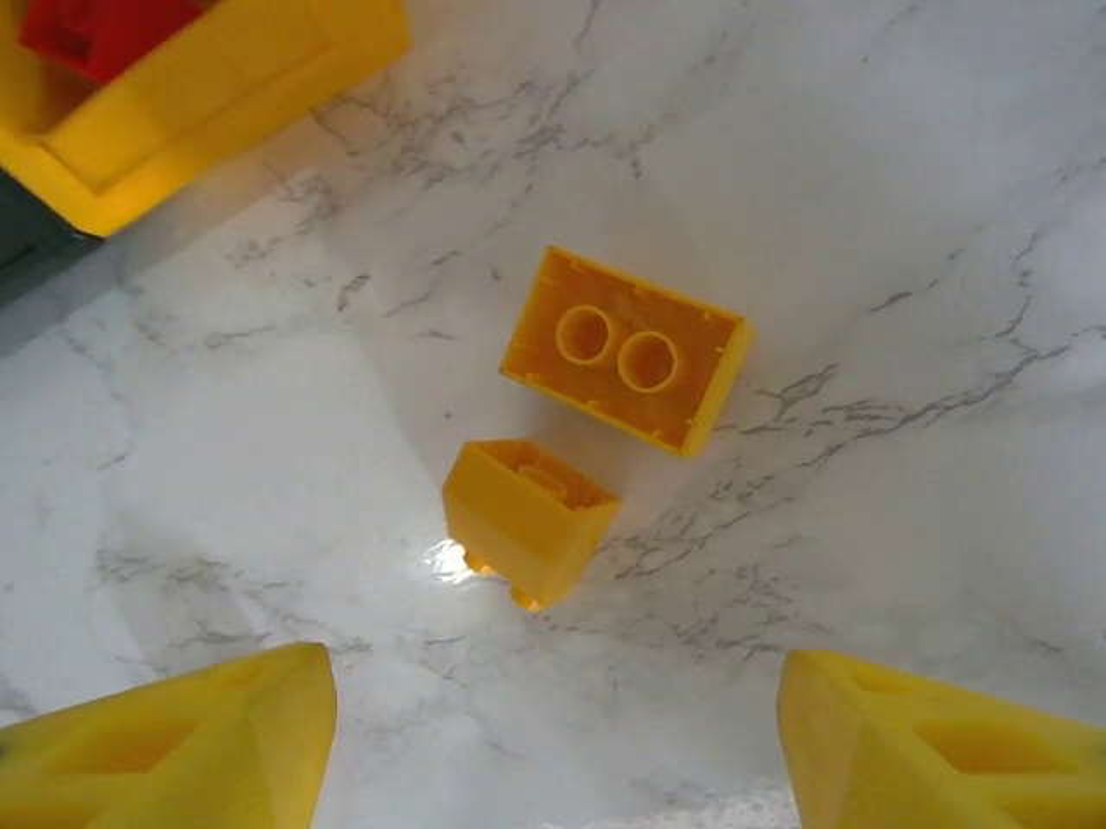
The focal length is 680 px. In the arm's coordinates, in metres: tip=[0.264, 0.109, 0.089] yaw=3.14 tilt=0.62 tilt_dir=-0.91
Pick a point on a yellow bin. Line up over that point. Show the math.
Yellow bin: pixel (101, 154)
Spot straight below the gripper: (689, 583)
Offset right in the image ≈ -0.150 m
Offset up in the image ≈ 0.114 m
Image right, in the arm's axes = (cos(yaw), sin(yaw)) = (cos(3.14), sin(3.14)) = (-1.000, 0.002)
Image up, in the arm's axes = (-sin(yaw), cos(yaw)) = (-0.002, -1.000)
Move = offset right × image right + offset up × image up = -0.150 × (-1.000, 0.002) + 0.114 × (-0.002, -1.000) = (0.150, -0.114) m
New position = tip + move = (0.264, 0.109) + (0.150, -0.114) = (0.414, -0.005) m
Distance to move = √(0.150² + (-0.114)²) = 0.188 m
Lined up before moving (within 0.02 m)? 0.188 ≥ 0.02, so no
